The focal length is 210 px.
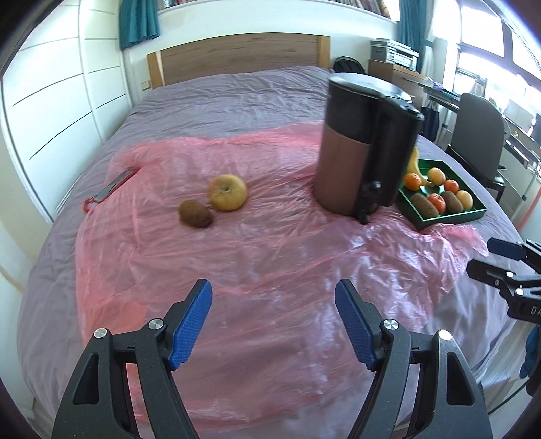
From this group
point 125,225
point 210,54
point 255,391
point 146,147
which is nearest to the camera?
point 255,391

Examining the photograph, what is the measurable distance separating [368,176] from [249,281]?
9.11 inches

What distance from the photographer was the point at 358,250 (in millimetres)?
286

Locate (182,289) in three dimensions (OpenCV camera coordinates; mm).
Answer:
(-118, 82, 250)

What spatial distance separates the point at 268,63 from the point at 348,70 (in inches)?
27.50

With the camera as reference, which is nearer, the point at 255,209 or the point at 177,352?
the point at 177,352

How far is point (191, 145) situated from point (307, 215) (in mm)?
358

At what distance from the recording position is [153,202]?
37.3cm

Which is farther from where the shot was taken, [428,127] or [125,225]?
[428,127]

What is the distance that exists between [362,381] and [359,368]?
0.060 ft

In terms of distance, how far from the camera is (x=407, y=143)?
0.182 m

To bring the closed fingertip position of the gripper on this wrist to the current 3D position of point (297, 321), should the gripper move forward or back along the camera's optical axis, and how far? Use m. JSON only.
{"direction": "forward", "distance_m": 0.089}

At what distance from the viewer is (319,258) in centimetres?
28.0

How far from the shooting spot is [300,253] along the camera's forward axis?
28.8 centimetres

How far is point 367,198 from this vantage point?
30.7 centimetres

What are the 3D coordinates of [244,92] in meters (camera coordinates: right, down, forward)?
(-0.153, -0.799, 1.023)

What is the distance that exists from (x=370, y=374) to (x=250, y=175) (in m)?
0.400

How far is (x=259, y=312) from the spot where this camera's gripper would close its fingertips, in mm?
121

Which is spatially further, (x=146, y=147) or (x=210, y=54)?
(x=210, y=54)

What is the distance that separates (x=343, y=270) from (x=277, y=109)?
2.508 ft

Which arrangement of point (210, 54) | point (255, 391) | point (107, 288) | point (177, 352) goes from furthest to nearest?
1. point (210, 54)
2. point (107, 288)
3. point (255, 391)
4. point (177, 352)

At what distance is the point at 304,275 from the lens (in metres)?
0.264

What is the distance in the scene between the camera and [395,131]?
0.603 ft

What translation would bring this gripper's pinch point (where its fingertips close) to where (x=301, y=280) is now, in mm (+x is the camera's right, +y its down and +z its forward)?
(40, 33, 129)

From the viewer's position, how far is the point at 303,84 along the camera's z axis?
1.119 m

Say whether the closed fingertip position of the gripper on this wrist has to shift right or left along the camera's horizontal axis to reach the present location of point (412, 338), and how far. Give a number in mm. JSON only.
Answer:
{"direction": "right", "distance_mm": 58}

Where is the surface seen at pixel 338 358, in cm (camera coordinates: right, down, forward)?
(7.4, 14.3, 18.7)
